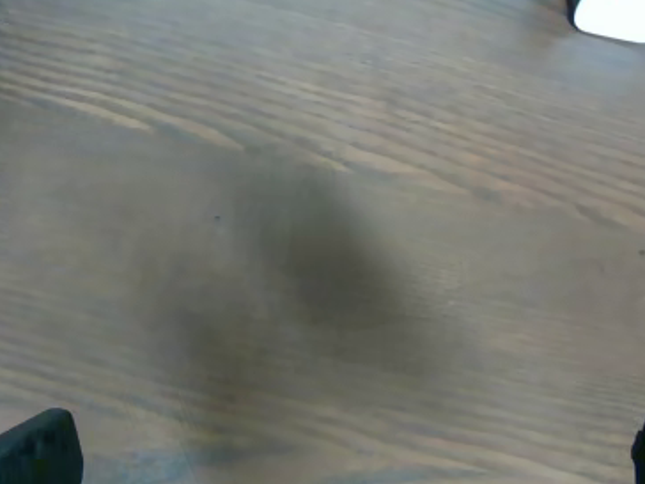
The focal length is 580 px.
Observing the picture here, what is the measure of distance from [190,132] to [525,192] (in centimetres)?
23.8

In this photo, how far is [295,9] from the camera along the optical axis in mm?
457

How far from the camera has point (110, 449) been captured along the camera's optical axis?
0.974 feet

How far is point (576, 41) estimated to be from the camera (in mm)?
489

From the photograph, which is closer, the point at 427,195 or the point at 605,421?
the point at 605,421

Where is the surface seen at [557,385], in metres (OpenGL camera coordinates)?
(0.144, -0.088, -0.345)

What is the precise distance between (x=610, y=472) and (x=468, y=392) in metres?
0.09

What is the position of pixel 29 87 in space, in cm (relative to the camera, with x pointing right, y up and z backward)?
(-19.3, 10.2, -38.7)

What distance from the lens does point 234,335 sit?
1.089 ft

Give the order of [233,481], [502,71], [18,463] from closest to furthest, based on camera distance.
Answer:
[18,463] < [233,481] < [502,71]

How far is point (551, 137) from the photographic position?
43.5cm

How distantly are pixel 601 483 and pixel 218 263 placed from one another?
258 millimetres

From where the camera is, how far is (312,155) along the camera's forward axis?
396mm

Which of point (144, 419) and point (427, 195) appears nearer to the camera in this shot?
point (144, 419)

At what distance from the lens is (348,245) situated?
36.8 cm

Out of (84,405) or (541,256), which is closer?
(84,405)

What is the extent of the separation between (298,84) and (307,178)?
0.267 ft

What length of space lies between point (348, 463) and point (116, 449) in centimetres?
12.0

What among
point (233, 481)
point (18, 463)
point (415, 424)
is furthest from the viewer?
point (415, 424)

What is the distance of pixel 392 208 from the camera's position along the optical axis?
0.39 metres

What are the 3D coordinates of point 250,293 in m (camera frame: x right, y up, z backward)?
(-0.042, -0.030, -0.344)

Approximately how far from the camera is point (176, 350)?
324mm

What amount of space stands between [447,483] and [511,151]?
0.24m
